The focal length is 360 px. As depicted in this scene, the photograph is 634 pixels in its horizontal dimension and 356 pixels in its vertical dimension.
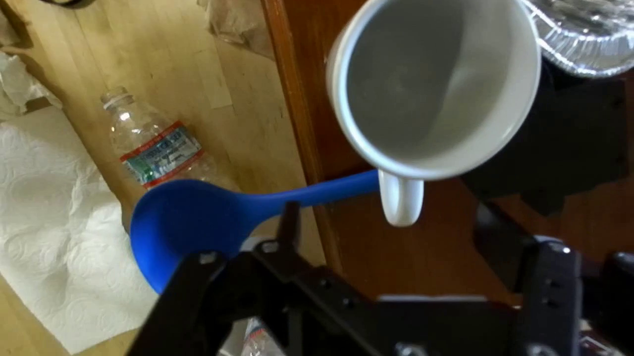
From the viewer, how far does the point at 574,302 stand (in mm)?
86

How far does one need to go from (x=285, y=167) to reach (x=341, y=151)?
0.170 metres

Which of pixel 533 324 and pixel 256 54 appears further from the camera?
pixel 256 54

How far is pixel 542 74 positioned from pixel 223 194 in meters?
0.211

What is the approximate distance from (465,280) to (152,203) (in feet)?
0.798

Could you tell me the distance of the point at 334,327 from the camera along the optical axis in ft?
0.265

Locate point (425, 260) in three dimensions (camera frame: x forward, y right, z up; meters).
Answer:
(0.287, 0.084, -0.064)

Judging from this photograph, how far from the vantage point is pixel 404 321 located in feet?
0.260

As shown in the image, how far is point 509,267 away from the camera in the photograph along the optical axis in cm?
13.3

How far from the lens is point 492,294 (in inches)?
11.93

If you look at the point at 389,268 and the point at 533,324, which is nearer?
the point at 533,324

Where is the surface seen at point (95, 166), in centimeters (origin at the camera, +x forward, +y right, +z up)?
(38.9, -23.8, 1.3)

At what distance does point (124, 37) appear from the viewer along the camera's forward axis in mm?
363

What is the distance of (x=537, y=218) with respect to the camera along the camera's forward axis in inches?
10.93

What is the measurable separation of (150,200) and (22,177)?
0.255 metres

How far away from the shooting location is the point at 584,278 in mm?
109

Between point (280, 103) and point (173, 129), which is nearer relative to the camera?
point (173, 129)

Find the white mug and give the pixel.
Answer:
(430,93)
